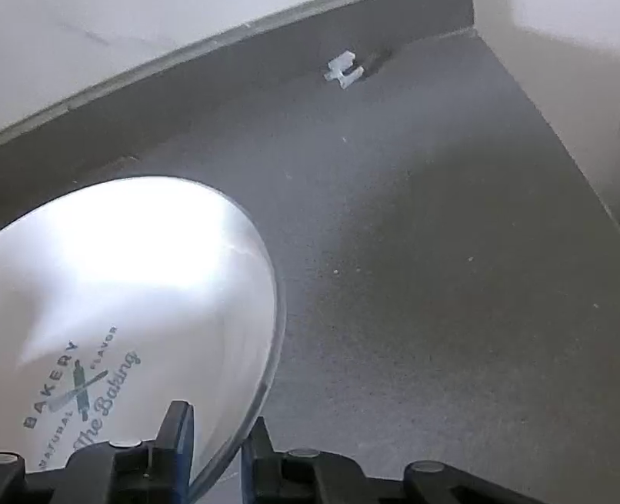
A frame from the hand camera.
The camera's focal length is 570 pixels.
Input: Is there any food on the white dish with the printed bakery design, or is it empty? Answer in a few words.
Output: It looks empty
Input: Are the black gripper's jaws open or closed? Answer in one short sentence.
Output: The jaws are slightly open, with the edge of a dish between them.
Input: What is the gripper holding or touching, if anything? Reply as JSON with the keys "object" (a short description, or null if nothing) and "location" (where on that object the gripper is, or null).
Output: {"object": "white dish with a printed bakery design", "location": "rim"}
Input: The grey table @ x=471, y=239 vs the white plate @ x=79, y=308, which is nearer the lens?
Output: white plate
